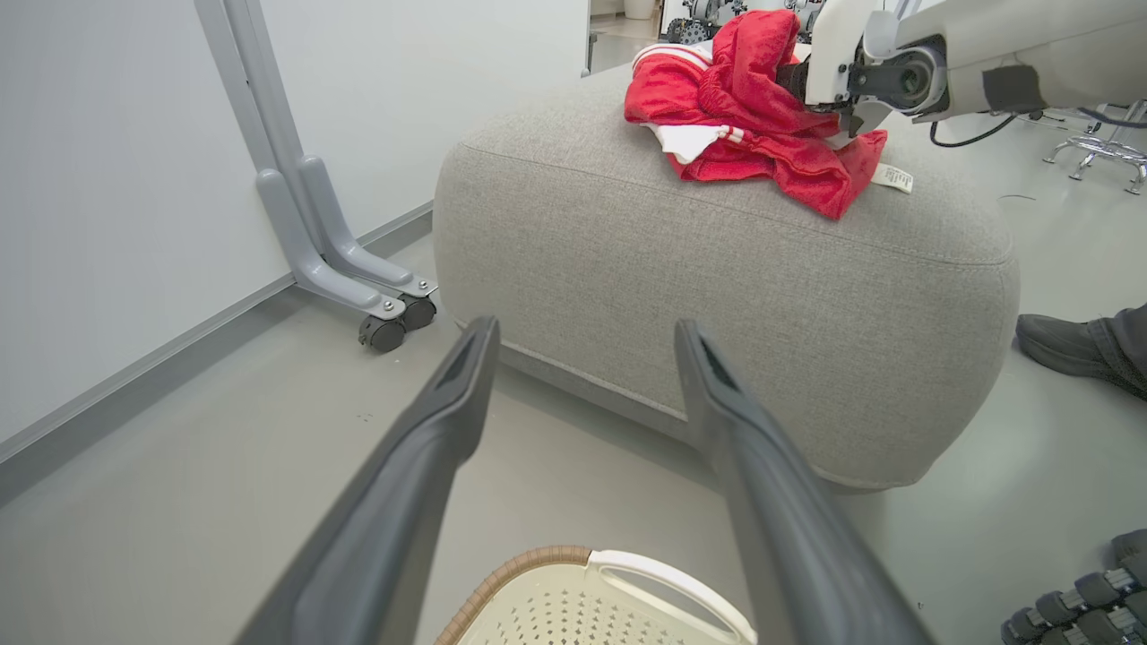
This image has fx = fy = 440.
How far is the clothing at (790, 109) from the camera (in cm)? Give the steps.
Physical size ≈ 22.6 cm
Opposite edges: (633, 68), (885, 135)
Size in pixels = √((885 - 633)² + (135 - 68)²) = 261 px
Depth = focal length × physical size / size in pixels = 440 × 22.6 / 261 = 38.1 cm
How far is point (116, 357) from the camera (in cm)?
49.3
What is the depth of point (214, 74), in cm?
50.6
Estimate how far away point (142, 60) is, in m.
0.439
